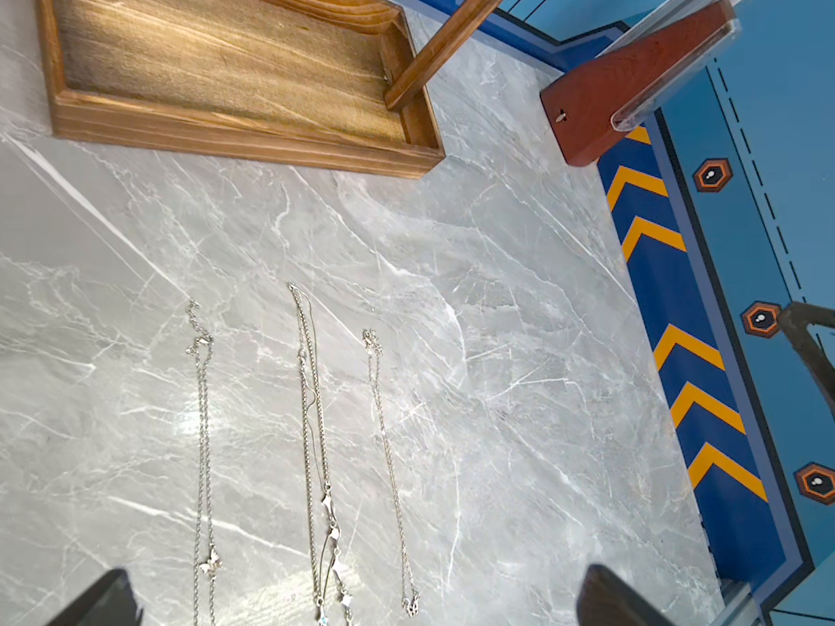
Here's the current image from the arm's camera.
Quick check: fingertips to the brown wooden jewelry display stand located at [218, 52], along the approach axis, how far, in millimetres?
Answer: about 339 millimetres
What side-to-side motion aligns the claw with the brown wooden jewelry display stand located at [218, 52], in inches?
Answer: 4.2 inches to the left
